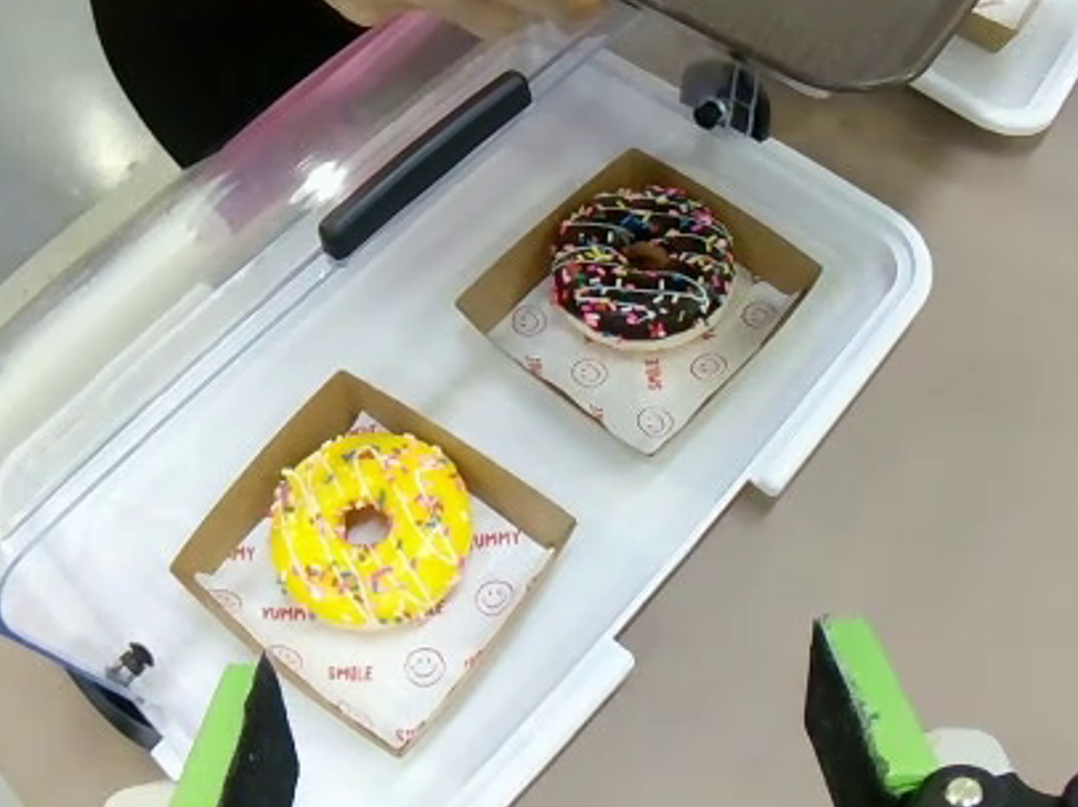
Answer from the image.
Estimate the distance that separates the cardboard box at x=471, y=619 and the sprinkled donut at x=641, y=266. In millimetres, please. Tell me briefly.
roughly 190mm
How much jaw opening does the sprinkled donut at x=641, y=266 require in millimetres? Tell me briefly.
92mm or so.
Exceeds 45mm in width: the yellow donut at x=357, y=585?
yes
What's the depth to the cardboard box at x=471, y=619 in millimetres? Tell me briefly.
Around 427mm.
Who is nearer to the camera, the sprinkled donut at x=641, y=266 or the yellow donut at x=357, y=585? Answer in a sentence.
The yellow donut sits closer.
